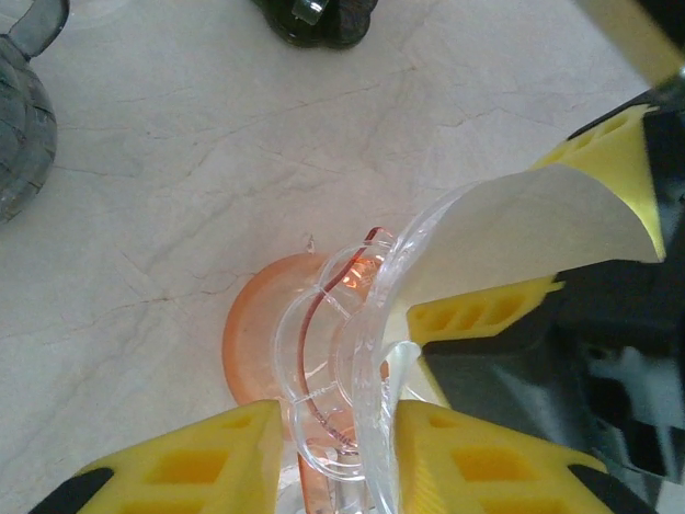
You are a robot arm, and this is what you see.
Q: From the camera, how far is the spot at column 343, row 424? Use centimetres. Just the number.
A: 24.2
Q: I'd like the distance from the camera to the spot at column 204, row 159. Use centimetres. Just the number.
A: 24.4
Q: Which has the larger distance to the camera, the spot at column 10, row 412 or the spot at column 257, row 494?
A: spot at column 10, row 412
